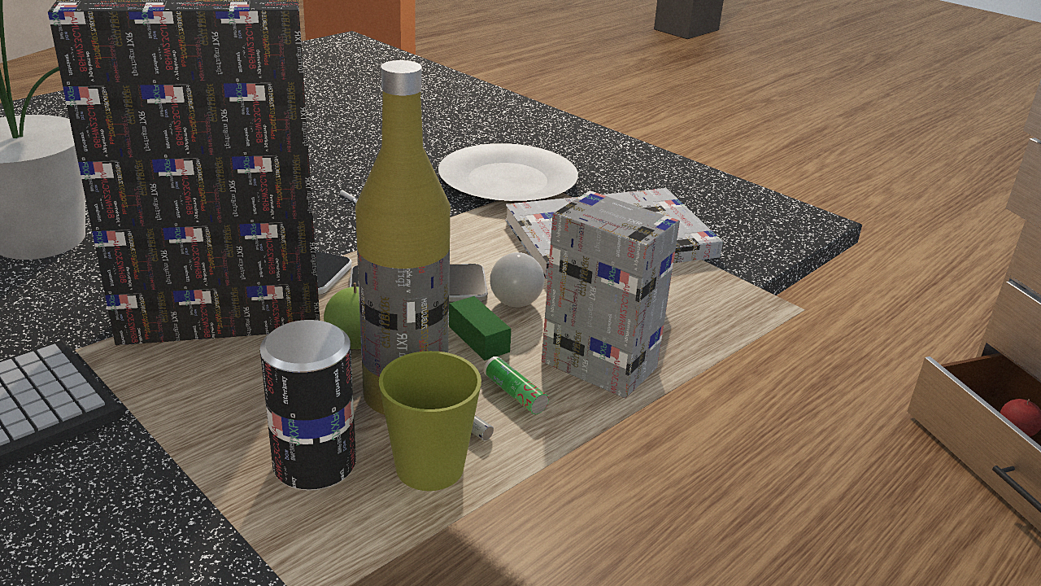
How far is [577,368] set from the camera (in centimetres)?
89.0

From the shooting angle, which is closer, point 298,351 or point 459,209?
point 298,351

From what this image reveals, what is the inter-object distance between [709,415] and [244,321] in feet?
3.716

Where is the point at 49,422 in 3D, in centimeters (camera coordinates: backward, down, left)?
(-77.7, 10.6, 38.4)

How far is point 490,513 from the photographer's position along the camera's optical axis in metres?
1.578

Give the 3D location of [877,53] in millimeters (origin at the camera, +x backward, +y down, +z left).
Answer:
(-4010, -1008, -1500)

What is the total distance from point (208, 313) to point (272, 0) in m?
0.298

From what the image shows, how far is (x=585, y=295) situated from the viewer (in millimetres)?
848

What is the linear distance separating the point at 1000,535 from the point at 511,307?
1.083m

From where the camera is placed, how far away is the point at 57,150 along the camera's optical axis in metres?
0.983

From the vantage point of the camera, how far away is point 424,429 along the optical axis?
71.1 cm

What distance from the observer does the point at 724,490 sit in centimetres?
165.6

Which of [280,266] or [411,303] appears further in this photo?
[280,266]

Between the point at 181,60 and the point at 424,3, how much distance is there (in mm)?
3712

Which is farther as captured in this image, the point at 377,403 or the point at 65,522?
the point at 377,403

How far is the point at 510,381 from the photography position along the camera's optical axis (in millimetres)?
855

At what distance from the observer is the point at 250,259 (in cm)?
88.4

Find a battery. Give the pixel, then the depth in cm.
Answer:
[516, 385], 85.0 cm

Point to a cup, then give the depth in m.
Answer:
[429, 432], 0.713 m
